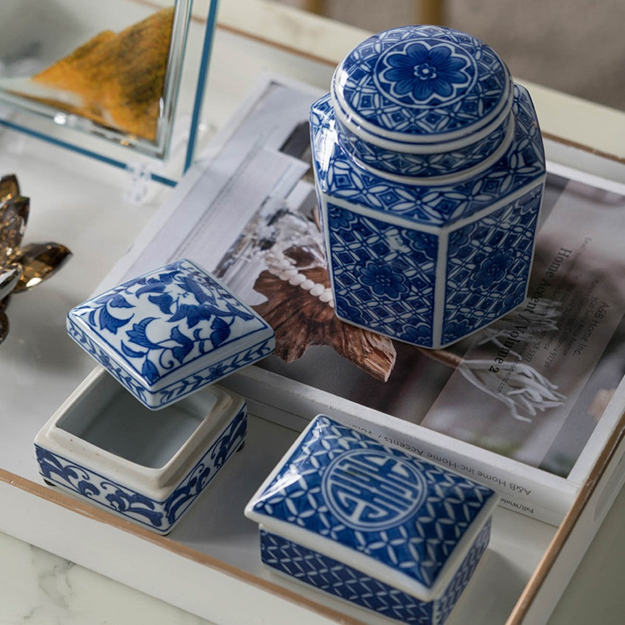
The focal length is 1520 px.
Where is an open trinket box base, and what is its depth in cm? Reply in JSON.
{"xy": [140, 449], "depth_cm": 75.8}
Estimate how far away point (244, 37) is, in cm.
97.6
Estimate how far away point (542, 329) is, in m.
0.81
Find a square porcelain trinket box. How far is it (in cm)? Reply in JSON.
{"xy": [162, 397], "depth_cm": 72.3}
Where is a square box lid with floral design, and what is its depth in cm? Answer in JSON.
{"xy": [170, 332], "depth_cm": 73.1}
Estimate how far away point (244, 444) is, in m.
0.78
